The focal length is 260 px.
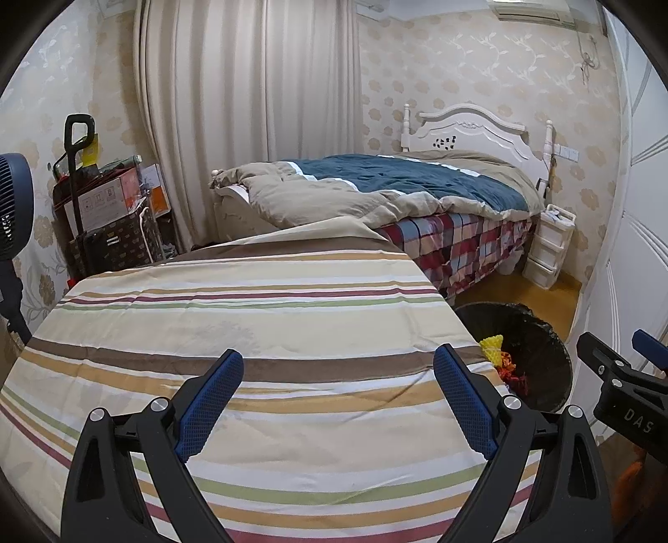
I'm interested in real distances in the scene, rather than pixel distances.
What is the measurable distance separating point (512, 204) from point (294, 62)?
6.602ft

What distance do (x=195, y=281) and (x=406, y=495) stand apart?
0.42 meters

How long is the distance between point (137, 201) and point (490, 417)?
5.235 feet

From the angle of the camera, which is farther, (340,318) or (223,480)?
(340,318)

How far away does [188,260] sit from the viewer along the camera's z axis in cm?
44.3

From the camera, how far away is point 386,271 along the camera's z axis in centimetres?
40.6

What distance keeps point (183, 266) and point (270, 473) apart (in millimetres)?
404

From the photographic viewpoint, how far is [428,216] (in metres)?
0.73

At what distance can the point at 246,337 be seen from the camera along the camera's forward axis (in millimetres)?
285

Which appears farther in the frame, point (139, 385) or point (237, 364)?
point (139, 385)

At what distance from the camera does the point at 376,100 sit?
7.369ft

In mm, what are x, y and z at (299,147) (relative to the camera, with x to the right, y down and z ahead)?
(-316, -1185, 2044)

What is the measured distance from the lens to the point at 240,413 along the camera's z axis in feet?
0.65

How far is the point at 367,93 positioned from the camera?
2.16m

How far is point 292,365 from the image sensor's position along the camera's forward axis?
0.25m

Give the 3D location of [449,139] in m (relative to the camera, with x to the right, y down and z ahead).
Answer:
(1.070, -1.329, 1.971)

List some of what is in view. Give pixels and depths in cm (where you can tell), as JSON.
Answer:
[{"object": "bin", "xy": [538, 334], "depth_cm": 37.7}, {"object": "trolley", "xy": [77, 188]}, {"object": "yellow net", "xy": [492, 346]}, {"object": "striped cloth", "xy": [250, 317], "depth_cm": 31.6}, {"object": "fan", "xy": [13, 208]}]

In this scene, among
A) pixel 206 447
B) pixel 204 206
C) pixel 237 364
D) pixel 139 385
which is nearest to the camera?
pixel 237 364
